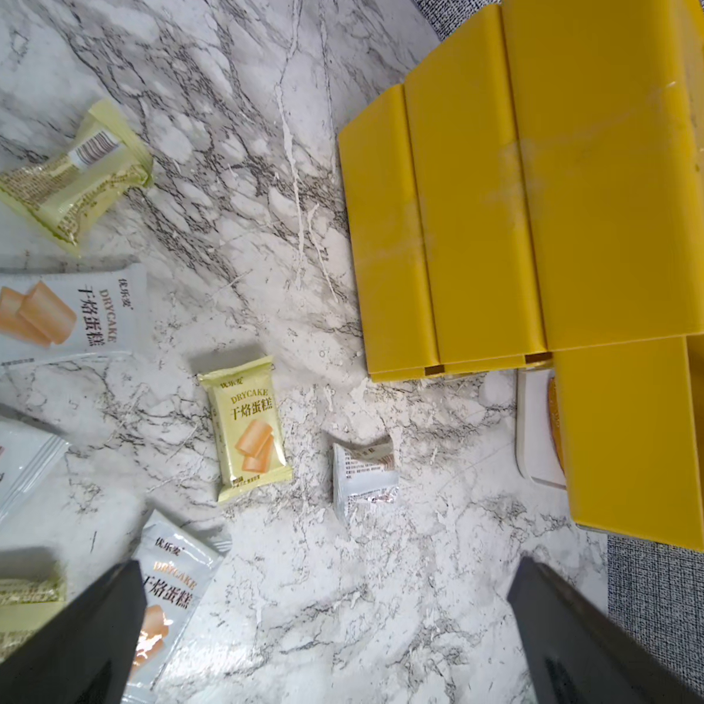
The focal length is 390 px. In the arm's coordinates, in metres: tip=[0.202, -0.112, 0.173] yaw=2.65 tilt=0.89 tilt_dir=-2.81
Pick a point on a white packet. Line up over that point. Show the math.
White packet: at (46, 318)
Going straight down, the gripper lands at: (134, 488)
Gap right in the image: about -0.047 m
Gap up in the image: about 0.082 m
Image right, in the arm's axes = (cos(yaw), sin(yaw)) = (cos(2.65), sin(2.65)) = (-0.882, 0.472)
Image up, in the arm's axes = (-sin(yaw), cos(yaw)) = (-0.472, -0.882)
Move = gap right * image right + gap up * image up = -0.047 * (-0.882, 0.472) + 0.082 * (-0.472, -0.882) = (0.003, -0.095) m
Target = tip + move = (0.202, -0.112) + (0.003, -0.095) = (0.205, -0.207) m
Distance to move = sqrt(0.003^2 + (-0.095)^2) = 0.095 m
Already lined up (within 0.02 m)? 0.095 >= 0.02, so no
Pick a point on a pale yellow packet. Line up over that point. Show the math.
Pale yellow packet: at (61, 192)
Going straight down, the gripper lands at: (134, 488)
Gap right in the image: about -0.046 m
Gap up in the image: about 0.140 m
Image right, in the arm's axes = (cos(yaw), sin(yaw)) = (cos(2.65), sin(2.65)) = (-0.882, 0.472)
Image up, in the arm's axes = (-sin(yaw), cos(yaw)) = (-0.472, -0.882)
Move = gap right * image right + gap up * image up = -0.046 * (-0.882, 0.472) + 0.140 * (-0.472, -0.882) = (-0.026, -0.145) m
Target = tip + move = (0.202, -0.112) + (-0.026, -0.145) = (0.176, -0.257) m
Distance to move = sqrt((-0.026)^2 + (-0.145)^2) = 0.147 m
Already lined up (within 0.02 m)? 0.147 >= 0.02, so no
